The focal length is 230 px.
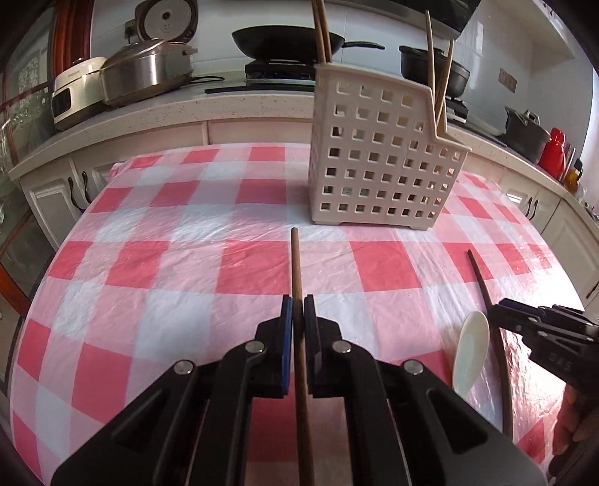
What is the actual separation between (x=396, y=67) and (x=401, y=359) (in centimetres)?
107.2

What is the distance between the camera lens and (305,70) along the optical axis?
456 mm

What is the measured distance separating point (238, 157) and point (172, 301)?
255mm

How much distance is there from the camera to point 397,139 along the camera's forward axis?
16.2 centimetres

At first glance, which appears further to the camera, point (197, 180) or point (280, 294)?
point (197, 180)

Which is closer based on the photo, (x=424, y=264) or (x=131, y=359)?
(x=131, y=359)

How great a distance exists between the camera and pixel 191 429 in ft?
0.157

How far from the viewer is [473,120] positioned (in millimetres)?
610

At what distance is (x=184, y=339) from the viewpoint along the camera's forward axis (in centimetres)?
13.3

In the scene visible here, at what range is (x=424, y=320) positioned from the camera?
0.155 metres

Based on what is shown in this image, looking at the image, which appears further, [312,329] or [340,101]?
[340,101]

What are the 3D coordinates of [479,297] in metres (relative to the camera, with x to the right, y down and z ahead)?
(0.178, 0.051, 0.171)

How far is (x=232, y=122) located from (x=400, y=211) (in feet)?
1.012

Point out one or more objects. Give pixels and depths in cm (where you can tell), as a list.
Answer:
- red bottle [554, 150]
- white perforated caddy [382, 161]: 17.7 cm
- kitchen counter [150, 108]: 28.8 cm
- brown chopstick [296, 262]

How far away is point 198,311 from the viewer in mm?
149

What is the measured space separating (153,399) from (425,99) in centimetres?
23.1

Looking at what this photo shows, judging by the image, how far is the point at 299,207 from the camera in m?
0.247

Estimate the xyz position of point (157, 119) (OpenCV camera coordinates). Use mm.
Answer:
(-246, -222, 304)
